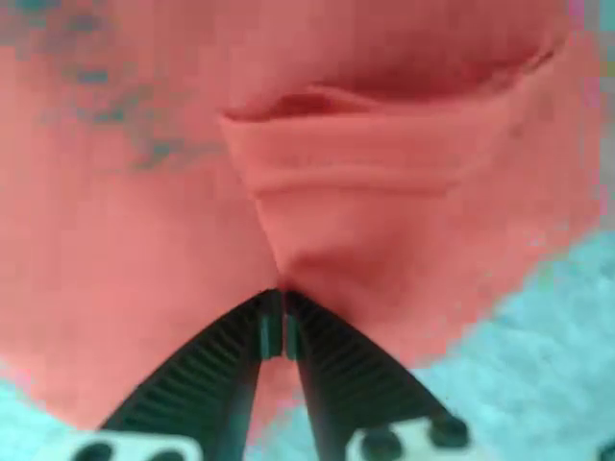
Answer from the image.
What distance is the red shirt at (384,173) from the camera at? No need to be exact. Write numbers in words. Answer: One hundred twenty millimetres
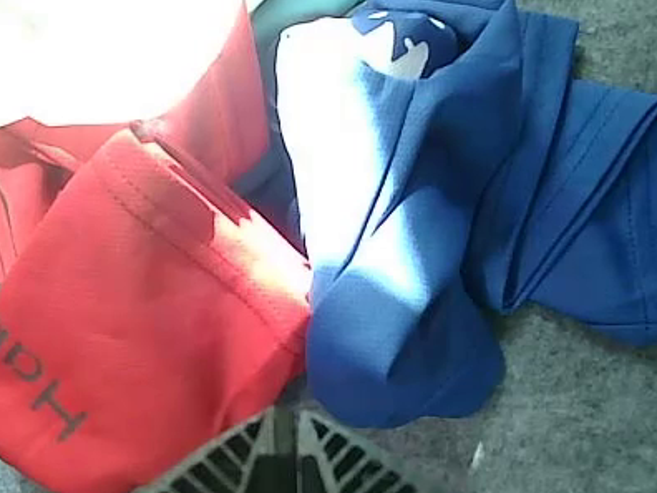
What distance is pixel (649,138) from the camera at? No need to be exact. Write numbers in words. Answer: Two hundred sixty-five millimetres
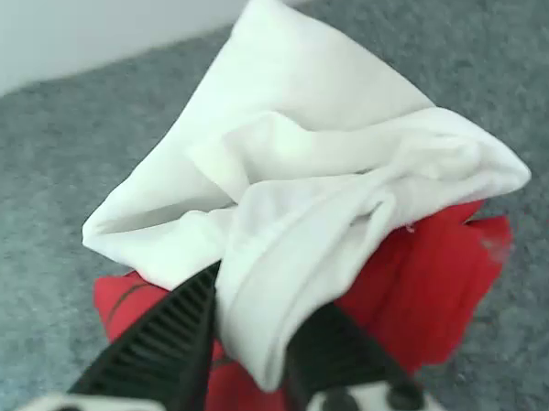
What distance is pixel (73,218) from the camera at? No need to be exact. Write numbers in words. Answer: Three hundred twenty-four millimetres
